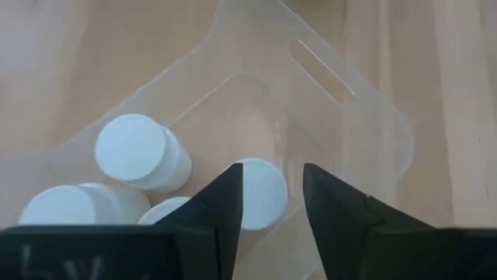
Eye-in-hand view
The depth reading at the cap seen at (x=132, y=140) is 5 inches.
